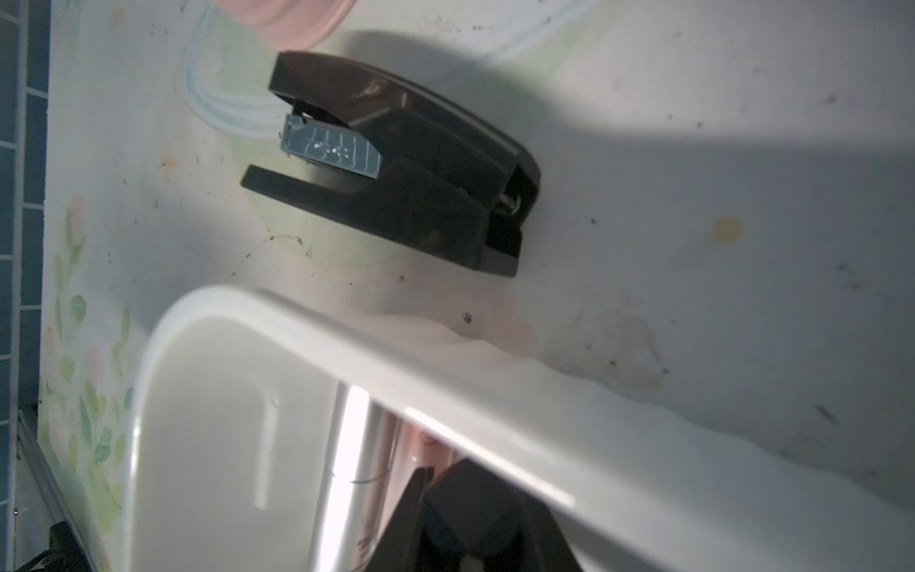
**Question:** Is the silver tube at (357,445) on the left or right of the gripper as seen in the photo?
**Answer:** left

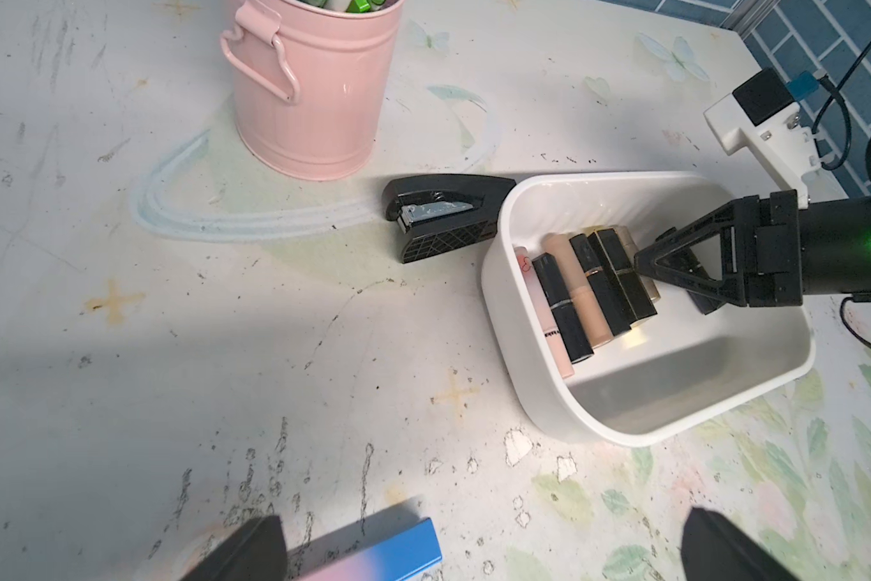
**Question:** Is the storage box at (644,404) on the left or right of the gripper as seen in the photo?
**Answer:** right

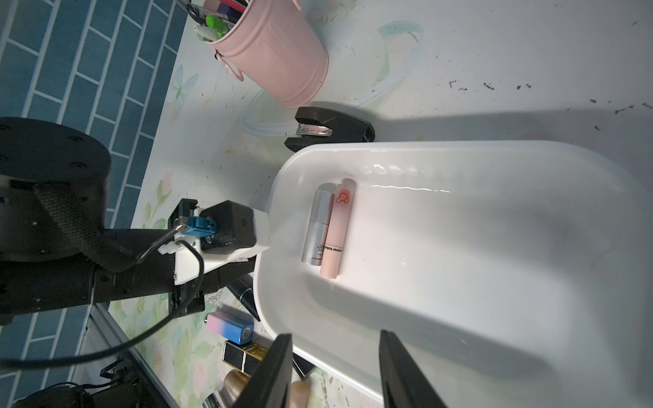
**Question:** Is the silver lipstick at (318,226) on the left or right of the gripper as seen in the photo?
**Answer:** left

